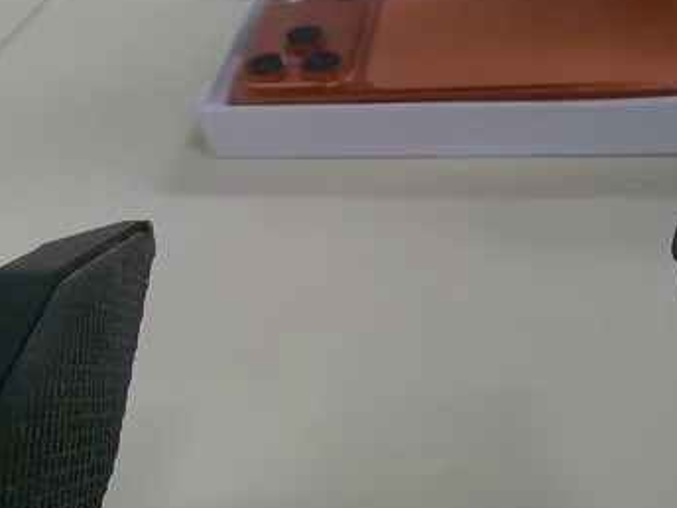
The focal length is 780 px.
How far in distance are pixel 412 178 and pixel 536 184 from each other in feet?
0.125

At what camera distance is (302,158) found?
0.852 feet

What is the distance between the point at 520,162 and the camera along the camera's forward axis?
242mm

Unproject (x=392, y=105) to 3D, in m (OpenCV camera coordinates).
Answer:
(0.017, -0.047, 0.241)

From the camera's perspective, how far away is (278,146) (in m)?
0.257

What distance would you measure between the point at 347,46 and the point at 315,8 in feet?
0.107

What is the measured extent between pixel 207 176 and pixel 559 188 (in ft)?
0.372

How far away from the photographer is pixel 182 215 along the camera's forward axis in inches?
9.68

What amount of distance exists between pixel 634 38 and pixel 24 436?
0.237 metres

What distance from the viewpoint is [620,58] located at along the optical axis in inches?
9.55

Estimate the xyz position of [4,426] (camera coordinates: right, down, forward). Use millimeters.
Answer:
(-27, 14, 64)

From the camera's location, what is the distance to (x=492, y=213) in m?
0.227

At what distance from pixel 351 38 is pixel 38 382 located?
0.223 metres

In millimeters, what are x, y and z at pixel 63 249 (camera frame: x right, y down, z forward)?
(-30, -1, 86)

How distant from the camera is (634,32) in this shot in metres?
0.252

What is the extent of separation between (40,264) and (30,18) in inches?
12.94

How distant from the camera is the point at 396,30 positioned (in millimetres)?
273

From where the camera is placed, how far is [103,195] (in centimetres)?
25.8
